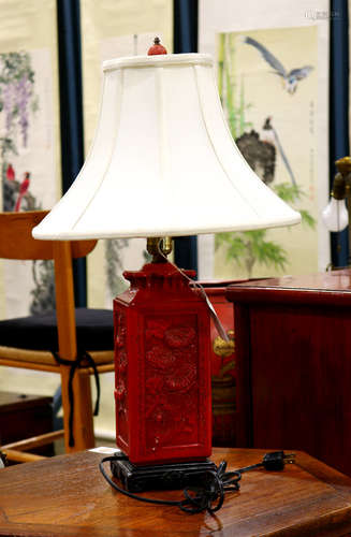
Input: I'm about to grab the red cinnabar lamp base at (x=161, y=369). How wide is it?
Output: 0.5ft
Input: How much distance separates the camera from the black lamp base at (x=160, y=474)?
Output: 6.7ft
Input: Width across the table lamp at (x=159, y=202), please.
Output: 1.3ft
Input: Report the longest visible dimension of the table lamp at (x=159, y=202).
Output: 2.1ft
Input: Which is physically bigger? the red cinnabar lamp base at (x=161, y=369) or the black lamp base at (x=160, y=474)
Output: the red cinnabar lamp base
